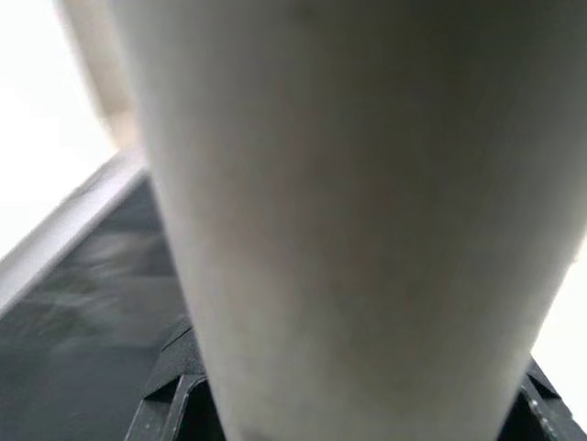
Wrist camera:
I'm wondering how far the leg located at x=348, y=210 is from point x=457, y=301. (in centimeters)
1.9 centimeters.
How far away does the leg located at x=348, y=210 sit from the point where this was shot?
(A) 7.6 centimeters
(B) 14.3 centimeters
(C) 2.1 centimeters
(D) 4.0 centimeters
D
Depth to point x=457, y=301, please.
(A) 4.7 centimeters
(B) 2.2 centimeters
A
Depth of point x=287, y=197 from the viewer?
(A) 21.2 centimeters
(B) 7.0 centimeters
(C) 4.0 centimeters
(D) 12.2 centimeters
C
Is the gap between the camera and point x=382, y=353 smaller than 2 centimeters?
(A) Yes
(B) No
B
What's the spatial distance between point x=287, y=197 and point x=405, y=220 (centimeters)?
1.3 centimeters.
Please give distance of point x=509, y=96 from point x=382, y=353.
(A) 3.4 centimeters
(B) 1.7 centimeters
A
Depth reading at point x=271, y=354?
(A) 5.3 centimeters
(B) 11.2 centimeters
(C) 49.3 centimeters
(D) 23.5 centimeters
A
